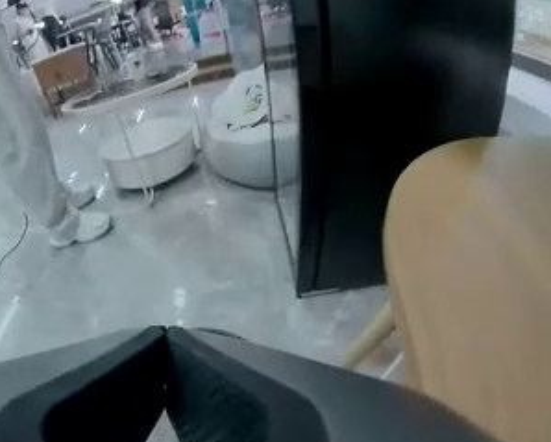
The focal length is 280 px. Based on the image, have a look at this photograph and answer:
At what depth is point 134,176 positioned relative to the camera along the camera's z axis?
99.4 centimetres

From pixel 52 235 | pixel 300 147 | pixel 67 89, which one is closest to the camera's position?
pixel 300 147

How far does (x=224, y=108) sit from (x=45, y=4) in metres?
5.097

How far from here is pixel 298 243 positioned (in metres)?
0.595

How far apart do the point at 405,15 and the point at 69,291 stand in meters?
1.025

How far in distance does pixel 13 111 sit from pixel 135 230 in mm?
577

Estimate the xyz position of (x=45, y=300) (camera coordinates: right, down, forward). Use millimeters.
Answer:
(-693, 277, 666)

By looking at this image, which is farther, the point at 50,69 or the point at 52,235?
the point at 50,69

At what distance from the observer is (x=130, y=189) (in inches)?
44.34

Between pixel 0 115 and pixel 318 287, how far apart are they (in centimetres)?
99.3

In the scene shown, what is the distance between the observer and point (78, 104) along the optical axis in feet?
2.583

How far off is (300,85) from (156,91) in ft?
2.093

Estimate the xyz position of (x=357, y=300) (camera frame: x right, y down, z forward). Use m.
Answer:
(0.202, 0.188, 0.702)

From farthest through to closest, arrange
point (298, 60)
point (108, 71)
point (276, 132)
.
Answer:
point (108, 71)
point (276, 132)
point (298, 60)

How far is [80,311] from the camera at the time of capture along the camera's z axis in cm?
65.5

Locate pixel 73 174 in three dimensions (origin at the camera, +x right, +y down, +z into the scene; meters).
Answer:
(-1.143, -0.261, 1.305)

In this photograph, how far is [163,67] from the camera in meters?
1.024

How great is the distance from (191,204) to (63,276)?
1.745 feet

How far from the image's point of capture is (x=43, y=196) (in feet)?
2.250

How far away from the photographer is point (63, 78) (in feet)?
7.878

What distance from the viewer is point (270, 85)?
0.659 meters

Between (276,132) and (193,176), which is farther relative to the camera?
(193,176)
